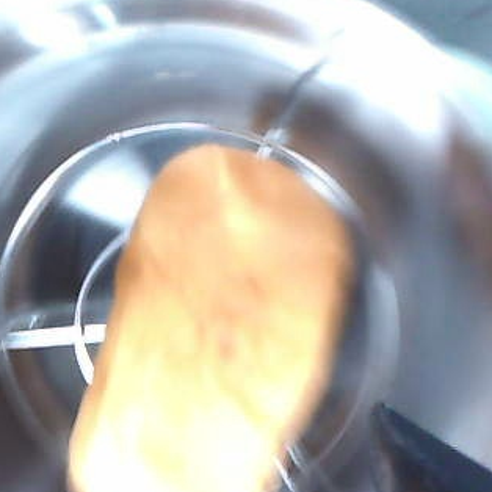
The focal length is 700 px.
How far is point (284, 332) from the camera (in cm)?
15.5
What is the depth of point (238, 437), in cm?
16.1
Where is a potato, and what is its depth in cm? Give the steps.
Position in the image: (235, 264)
Edges: (109, 327), (325, 385)
Size in the image = √((325 − 109)² + (385 − 327)²) = 224 px
Real size ≈ 5.2 cm
Distance from the camera = focal length × real size ÷ size in the image = 700 × 5.2 ÷ 224 = 16.2 cm
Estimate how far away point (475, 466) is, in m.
0.099
